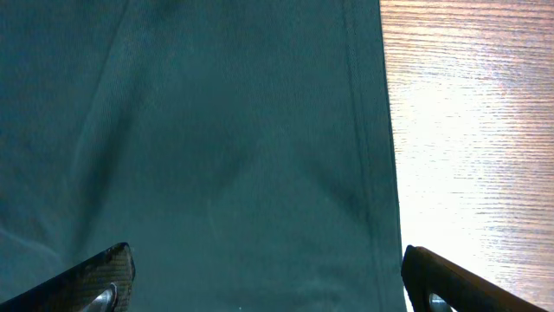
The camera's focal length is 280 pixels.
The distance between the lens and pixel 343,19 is 0.161 m.
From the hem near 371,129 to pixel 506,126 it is 0.085 m.
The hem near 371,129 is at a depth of 0.181 m.
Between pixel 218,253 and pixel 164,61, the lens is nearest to pixel 164,61.
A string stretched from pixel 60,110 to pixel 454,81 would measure 0.254 m.
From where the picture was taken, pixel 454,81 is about 0.169 m away.
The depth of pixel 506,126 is 0.177 m.
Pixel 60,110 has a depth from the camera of 0.186 m.
